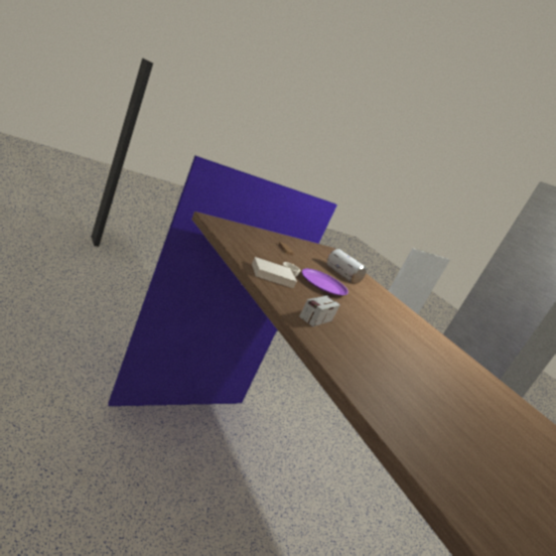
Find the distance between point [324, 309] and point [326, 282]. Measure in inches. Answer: Around 13 inches.
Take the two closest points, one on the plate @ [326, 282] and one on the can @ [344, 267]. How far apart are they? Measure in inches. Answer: Around 3 inches.
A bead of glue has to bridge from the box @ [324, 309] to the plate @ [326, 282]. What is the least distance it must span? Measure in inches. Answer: Around 5 inches.
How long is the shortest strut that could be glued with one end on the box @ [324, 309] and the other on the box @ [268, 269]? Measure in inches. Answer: Around 4 inches.
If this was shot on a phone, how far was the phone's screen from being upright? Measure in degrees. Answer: Around 19°.
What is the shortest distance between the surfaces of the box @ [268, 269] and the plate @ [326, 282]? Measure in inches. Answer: Around 2 inches.
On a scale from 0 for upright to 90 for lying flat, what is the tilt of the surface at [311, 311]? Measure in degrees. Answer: Around 0°.
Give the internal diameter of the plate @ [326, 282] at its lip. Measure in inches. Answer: Around 5 inches.
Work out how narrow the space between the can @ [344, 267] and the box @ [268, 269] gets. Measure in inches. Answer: Around 10 inches.
